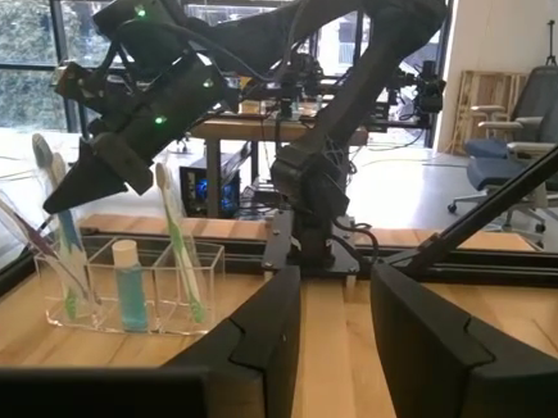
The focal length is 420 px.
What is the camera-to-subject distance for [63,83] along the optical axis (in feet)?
1.209

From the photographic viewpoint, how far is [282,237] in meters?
0.598

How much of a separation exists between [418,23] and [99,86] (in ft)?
1.244

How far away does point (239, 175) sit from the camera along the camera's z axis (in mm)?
2619

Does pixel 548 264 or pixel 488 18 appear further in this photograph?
pixel 488 18

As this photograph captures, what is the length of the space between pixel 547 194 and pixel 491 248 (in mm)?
1688

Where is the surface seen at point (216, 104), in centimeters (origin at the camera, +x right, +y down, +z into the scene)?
(-6.4, -10.7, 43.0)

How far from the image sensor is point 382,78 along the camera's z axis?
52.8 cm

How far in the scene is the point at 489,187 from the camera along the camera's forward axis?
7.021ft

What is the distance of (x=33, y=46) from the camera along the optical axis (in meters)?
4.331

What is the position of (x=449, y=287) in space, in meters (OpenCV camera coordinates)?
(0.223, 0.103, 0.529)

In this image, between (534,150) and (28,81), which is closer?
(534,150)

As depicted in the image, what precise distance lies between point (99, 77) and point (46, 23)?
187.35 inches

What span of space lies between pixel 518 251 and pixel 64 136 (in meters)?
4.788

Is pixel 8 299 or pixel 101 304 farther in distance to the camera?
pixel 8 299

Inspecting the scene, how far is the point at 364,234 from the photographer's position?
0.573m

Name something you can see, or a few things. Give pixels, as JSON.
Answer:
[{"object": "clear holder", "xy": [126, 289]}]

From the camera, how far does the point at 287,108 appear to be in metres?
1.837
